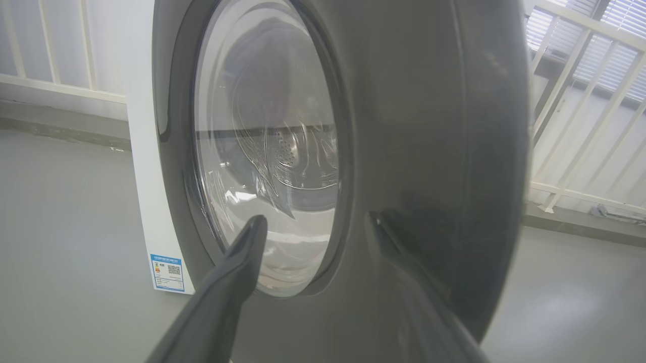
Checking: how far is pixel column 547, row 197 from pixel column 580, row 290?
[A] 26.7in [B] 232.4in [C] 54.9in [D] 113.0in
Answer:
A
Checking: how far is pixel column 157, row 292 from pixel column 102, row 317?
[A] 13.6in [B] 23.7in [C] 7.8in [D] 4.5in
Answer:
D
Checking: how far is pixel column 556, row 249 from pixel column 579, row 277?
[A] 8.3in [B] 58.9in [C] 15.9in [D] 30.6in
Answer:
A
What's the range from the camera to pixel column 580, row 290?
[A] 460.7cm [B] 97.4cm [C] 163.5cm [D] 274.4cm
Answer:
B
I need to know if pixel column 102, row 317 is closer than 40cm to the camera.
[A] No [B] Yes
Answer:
A
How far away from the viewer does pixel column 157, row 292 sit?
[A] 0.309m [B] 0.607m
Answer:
B
